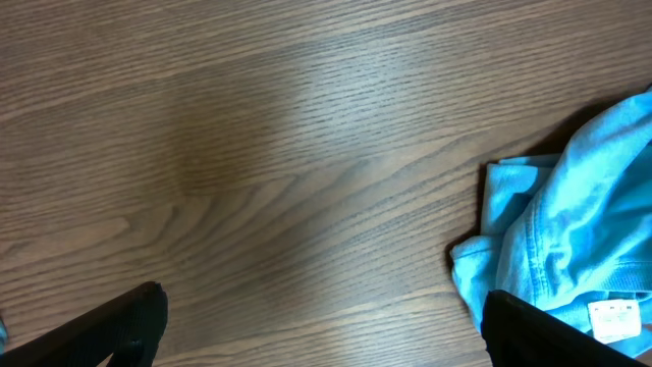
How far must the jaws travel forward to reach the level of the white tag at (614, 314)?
Approximately 5 inches.

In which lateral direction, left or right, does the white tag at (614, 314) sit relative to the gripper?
Right.

